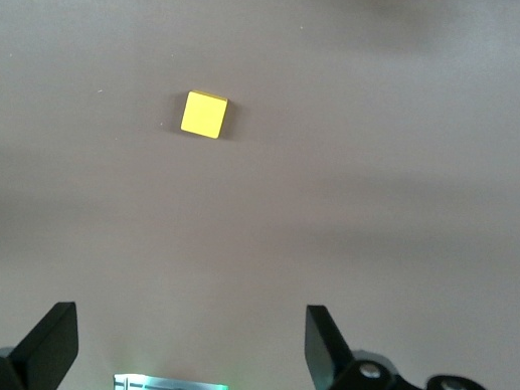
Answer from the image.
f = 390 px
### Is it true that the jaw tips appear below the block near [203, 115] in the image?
Yes.

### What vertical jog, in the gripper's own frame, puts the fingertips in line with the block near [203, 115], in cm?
Move 9.5 centimeters up.

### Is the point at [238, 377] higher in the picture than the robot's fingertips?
No.

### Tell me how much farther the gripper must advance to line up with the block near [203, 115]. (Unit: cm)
34.5 centimeters forward.

